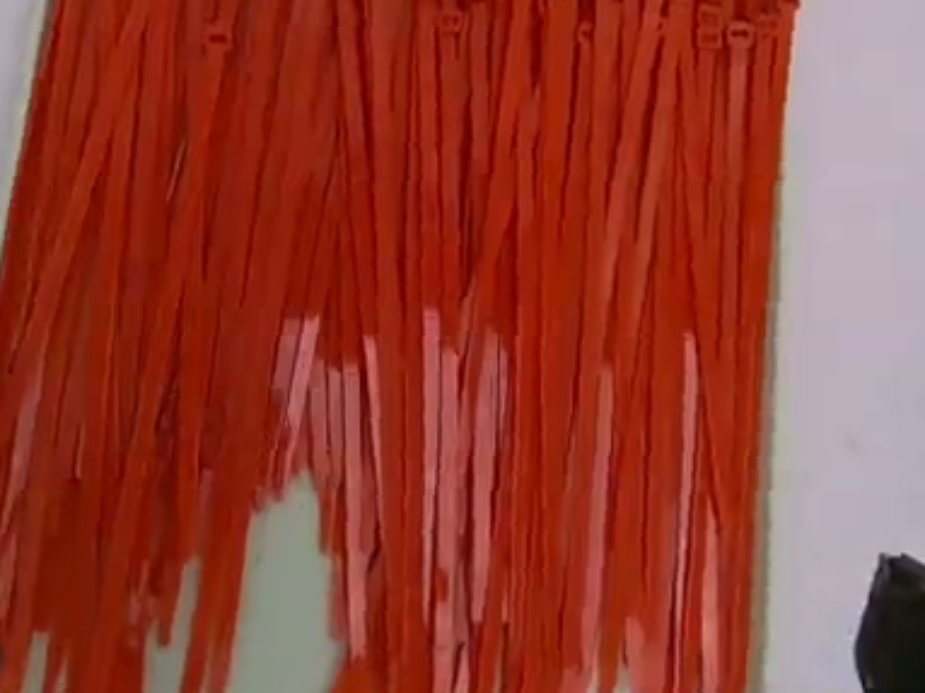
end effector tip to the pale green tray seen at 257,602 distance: 22 cm
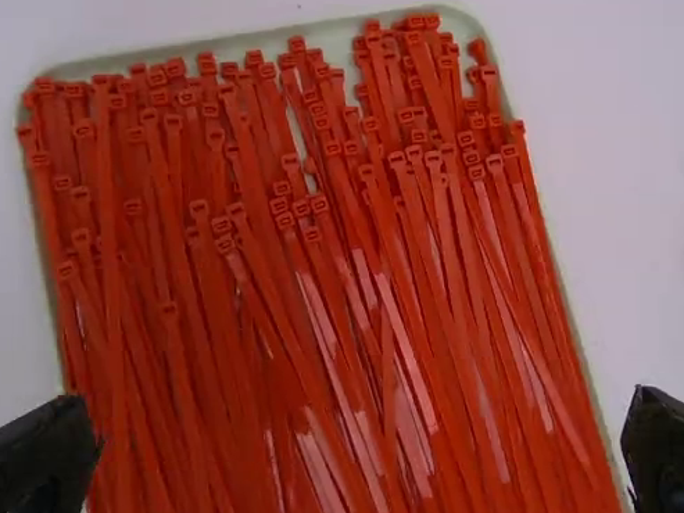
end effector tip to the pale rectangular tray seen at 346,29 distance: 26 cm
